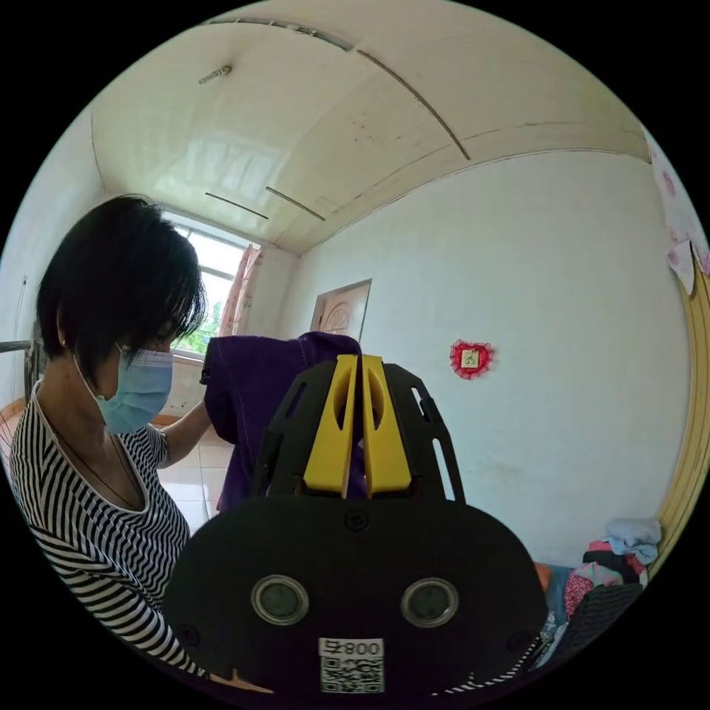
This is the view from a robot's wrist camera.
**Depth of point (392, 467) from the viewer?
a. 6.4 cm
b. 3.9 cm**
a

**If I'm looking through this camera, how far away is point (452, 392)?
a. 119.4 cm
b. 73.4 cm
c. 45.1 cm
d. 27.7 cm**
a

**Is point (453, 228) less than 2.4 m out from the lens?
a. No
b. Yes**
b

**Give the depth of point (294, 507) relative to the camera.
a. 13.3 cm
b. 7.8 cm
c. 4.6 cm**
c

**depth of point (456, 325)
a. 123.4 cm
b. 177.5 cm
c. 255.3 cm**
a

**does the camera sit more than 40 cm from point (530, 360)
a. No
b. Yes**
b

